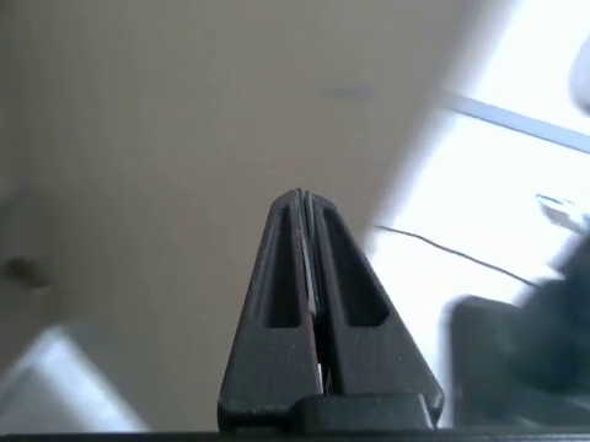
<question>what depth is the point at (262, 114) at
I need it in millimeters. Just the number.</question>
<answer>384</answer>
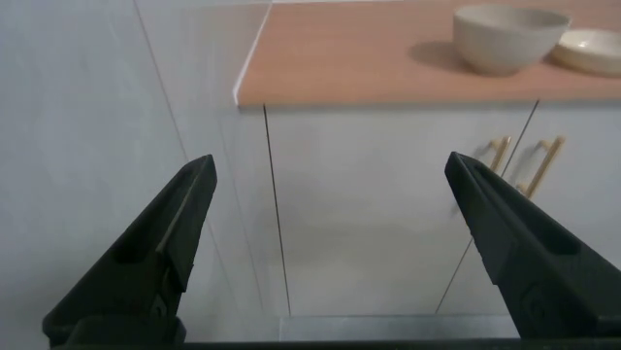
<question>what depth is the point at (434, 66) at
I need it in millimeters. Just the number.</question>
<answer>461</answer>
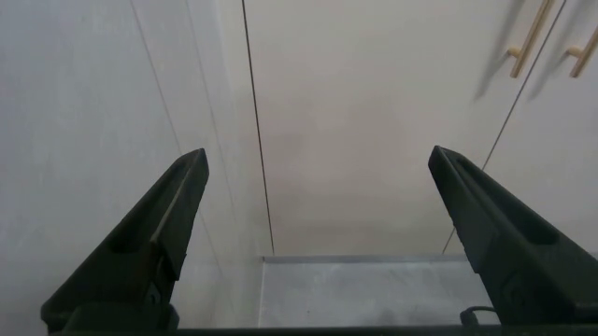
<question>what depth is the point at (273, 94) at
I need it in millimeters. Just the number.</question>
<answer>449</answer>
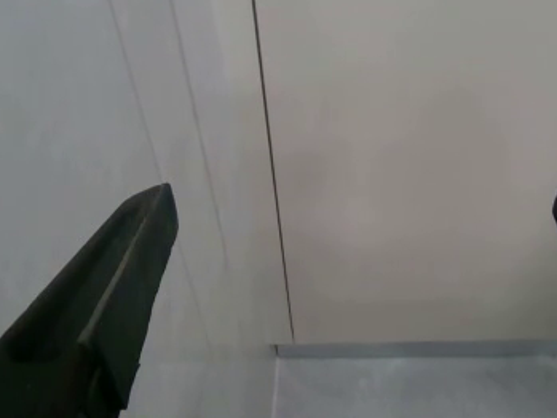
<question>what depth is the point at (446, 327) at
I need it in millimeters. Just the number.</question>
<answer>697</answer>
